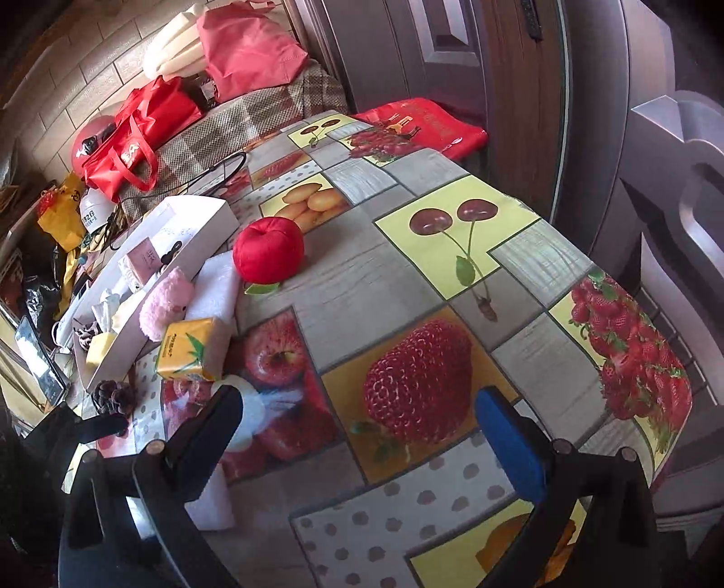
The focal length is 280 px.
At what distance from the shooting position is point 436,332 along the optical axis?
0.597ft

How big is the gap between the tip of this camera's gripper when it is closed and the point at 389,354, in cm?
5.7

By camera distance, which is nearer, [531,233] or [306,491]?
[306,491]

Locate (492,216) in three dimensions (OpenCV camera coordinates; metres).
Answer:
(0.121, -0.081, 0.224)

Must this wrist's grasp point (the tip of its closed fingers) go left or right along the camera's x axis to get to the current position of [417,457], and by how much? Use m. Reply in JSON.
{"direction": "right", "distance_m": 0.032}

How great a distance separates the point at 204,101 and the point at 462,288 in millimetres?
958

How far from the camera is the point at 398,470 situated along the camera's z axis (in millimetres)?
139

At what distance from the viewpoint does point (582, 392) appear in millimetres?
124

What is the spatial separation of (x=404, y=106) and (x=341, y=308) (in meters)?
0.705

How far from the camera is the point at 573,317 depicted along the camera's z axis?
15.3cm

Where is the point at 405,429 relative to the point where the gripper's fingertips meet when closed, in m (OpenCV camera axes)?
(0.027, 0.036, 0.023)

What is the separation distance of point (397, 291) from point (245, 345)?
0.133 m

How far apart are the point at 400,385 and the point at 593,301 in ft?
0.517

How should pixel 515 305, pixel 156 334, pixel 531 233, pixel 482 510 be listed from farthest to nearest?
pixel 156 334 > pixel 531 233 > pixel 515 305 > pixel 482 510

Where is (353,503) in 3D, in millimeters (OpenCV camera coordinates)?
(-3, 114, 132)

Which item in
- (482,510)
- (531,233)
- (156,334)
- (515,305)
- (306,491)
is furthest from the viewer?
(156,334)

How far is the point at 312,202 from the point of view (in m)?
0.319

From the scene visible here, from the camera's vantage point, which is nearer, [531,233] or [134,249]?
[531,233]

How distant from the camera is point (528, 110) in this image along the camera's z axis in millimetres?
246

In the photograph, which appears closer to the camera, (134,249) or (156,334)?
(156,334)

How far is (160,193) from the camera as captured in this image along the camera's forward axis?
2.067 feet

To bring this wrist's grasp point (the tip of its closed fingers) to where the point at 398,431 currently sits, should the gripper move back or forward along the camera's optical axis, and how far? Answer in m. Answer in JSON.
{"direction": "forward", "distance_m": 0.024}

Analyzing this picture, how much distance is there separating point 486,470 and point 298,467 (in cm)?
11.4

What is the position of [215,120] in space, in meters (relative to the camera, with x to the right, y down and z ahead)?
(-0.386, -0.502, 0.552)

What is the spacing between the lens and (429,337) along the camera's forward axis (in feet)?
0.595

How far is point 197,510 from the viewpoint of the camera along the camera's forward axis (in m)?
0.142

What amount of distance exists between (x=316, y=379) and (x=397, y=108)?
76.9 centimetres
